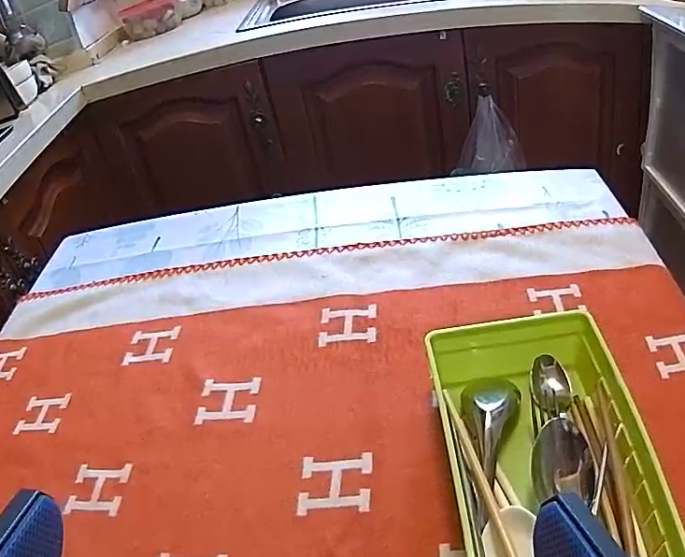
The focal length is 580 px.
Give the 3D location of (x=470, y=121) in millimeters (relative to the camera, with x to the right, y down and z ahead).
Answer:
(248, -305, 1060)

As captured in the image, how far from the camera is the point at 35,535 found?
3.54 inches

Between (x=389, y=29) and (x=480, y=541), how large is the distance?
886 mm

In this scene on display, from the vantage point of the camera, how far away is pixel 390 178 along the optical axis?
1.129m

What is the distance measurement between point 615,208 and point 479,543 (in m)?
0.409

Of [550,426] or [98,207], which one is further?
[98,207]

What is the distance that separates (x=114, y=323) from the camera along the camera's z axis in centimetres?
51.5

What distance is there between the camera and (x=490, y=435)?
1.083 feet

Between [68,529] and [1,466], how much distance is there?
0.344 ft

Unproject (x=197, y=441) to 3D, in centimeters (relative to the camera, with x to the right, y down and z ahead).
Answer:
(-10.3, 11.6, 38.9)

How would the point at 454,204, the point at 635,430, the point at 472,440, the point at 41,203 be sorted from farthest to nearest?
1. the point at 41,203
2. the point at 454,204
3. the point at 472,440
4. the point at 635,430

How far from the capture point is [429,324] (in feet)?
1.477

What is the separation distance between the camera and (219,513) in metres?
0.339

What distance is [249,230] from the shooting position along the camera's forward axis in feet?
2.009

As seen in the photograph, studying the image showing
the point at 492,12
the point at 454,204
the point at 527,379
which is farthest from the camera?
the point at 492,12

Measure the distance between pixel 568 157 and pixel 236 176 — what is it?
0.674m

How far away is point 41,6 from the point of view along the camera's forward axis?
1.026 meters

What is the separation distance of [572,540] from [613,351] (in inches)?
13.46

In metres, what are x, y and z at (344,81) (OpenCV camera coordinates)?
(0.007, -0.363, 1.014)

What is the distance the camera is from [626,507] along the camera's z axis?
0.921 feet

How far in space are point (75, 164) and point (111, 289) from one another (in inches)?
20.39

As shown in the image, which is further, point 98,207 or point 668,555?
point 98,207

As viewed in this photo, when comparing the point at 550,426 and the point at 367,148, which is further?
the point at 367,148
